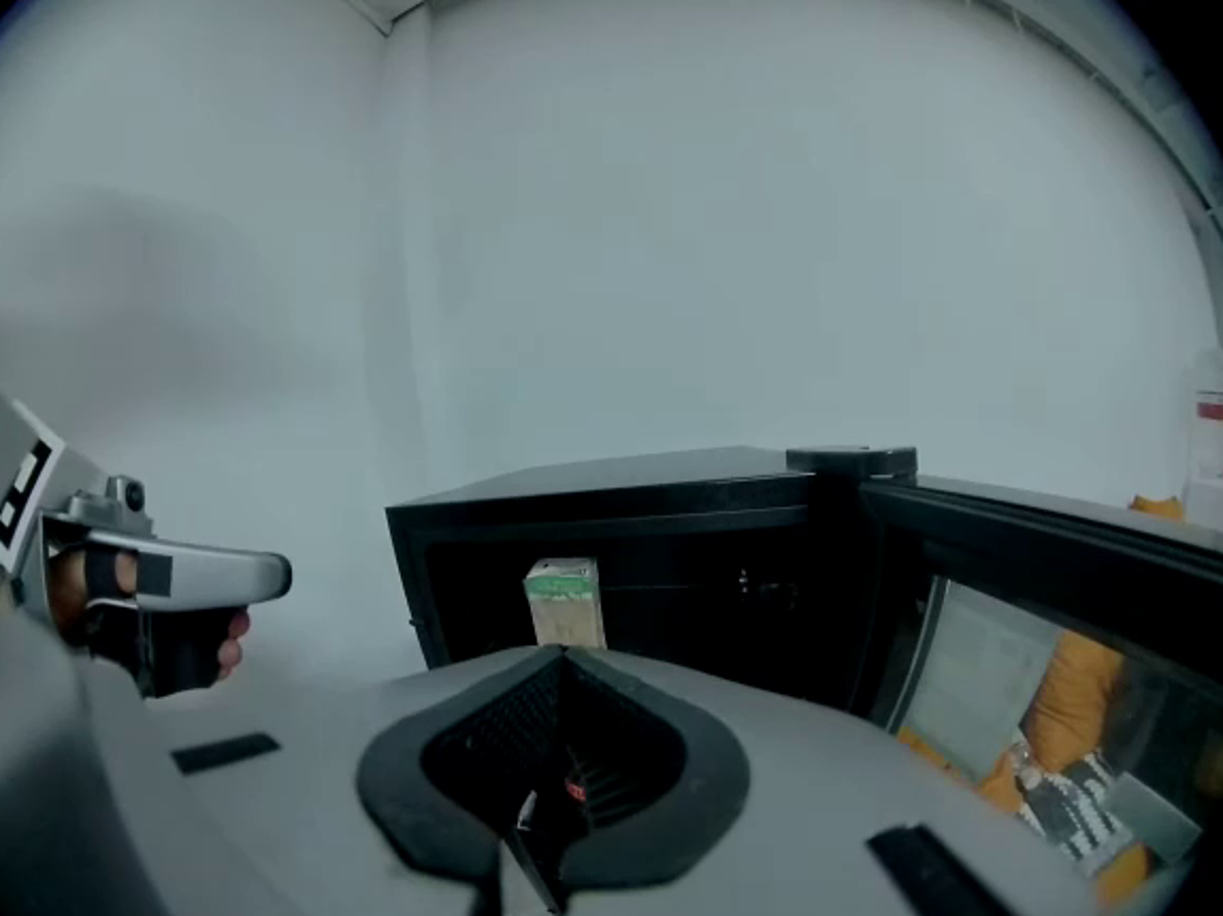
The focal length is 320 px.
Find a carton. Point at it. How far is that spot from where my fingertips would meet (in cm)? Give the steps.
Where the fingertips would meet: pixel (548, 645), depth ≈ 10.7 cm
Carton: pixel (563, 603), depth ≈ 24.7 cm
Ahead = object depth - fingertip depth = 24.7 - 10.7 = 14.0 cm
Right of the fingertips ≈ 0.3 cm
Down from the fingertips ≈ 3.4 cm
Distance = √(ahead² + right² + down²) = √(14.0² + 0.3² + 3.4²) = 14.4 cm
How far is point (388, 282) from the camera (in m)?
0.568
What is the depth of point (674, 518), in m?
0.202
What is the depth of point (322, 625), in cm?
47.3
